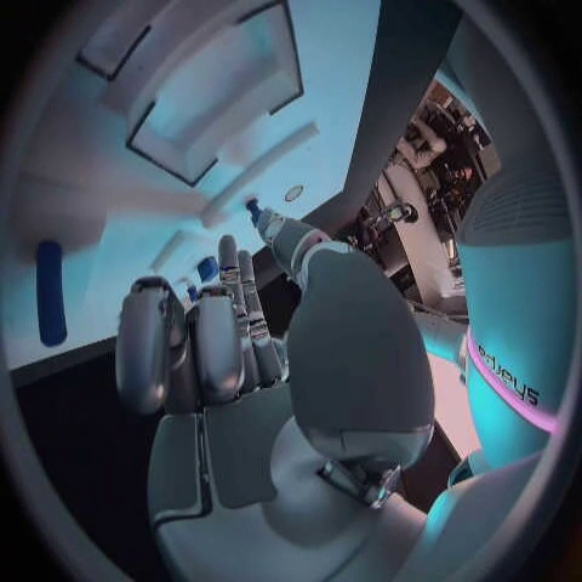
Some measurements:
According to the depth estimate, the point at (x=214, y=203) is 11.5 cm from the camera.
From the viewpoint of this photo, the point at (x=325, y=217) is 33.8 cm away.
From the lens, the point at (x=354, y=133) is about 12.6 cm away.
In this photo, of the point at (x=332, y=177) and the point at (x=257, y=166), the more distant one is the point at (x=332, y=177).
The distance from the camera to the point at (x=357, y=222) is 55.8 cm.
